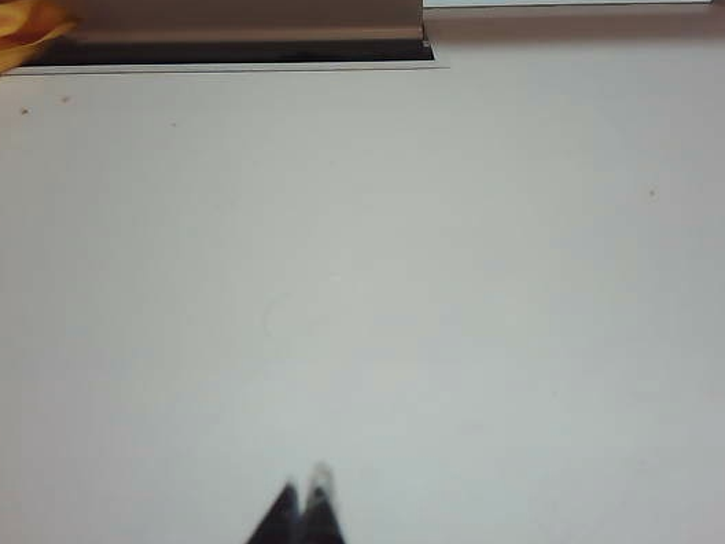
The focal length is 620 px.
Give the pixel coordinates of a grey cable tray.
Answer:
[229, 6]

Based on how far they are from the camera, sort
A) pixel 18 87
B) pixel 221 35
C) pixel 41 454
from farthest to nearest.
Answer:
pixel 221 35, pixel 18 87, pixel 41 454

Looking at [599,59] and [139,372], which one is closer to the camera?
[139,372]

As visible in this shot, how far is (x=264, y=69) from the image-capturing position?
20.44 inches

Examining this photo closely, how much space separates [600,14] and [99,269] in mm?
543

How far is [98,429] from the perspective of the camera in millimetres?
243

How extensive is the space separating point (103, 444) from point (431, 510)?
0.409 feet

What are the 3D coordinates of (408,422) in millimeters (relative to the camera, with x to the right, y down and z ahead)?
(18, 59, 244)

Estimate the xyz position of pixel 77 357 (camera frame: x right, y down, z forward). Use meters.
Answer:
(-0.123, 0.037, 0.272)

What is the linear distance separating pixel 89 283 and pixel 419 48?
368mm

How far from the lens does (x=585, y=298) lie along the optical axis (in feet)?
0.98

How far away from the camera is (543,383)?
0.26 m

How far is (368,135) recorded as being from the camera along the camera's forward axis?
42.8 centimetres

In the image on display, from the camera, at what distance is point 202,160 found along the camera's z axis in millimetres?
404

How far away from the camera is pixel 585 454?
0.765 feet

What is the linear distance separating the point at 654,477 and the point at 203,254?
0.23 meters

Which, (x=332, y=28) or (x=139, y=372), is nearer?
(x=139, y=372)

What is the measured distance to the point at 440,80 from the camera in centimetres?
49.9
